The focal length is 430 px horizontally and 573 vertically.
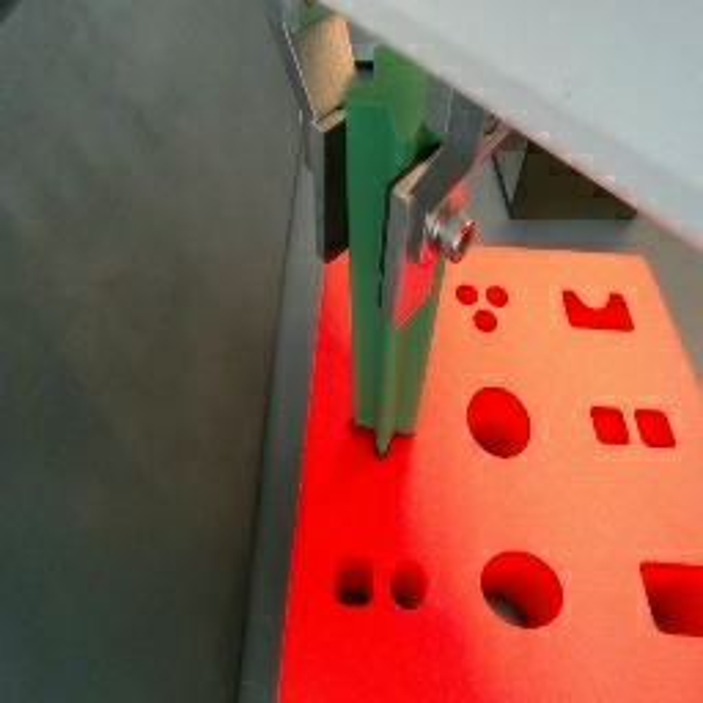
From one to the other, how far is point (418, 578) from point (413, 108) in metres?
0.16

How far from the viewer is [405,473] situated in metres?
0.23

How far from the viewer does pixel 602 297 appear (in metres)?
0.29

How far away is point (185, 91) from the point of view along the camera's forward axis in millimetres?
333

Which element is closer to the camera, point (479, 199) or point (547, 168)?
point (547, 168)

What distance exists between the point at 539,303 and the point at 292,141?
0.907 feet

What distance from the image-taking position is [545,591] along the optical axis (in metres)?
0.21

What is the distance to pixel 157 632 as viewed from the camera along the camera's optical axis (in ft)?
0.65

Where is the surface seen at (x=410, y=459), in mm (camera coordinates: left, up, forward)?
(-36, -42, 230)

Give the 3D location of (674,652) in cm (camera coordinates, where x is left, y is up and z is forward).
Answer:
(-14.3, -9.7, 18.5)

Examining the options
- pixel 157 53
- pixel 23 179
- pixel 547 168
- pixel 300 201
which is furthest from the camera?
pixel 300 201

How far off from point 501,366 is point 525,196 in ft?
0.61

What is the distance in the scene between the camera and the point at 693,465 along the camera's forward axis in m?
0.23

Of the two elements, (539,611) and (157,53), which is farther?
(157,53)

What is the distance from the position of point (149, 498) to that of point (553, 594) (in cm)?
20.0

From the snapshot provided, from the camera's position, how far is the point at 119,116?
276 millimetres

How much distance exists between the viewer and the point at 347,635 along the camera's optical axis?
0.621 ft
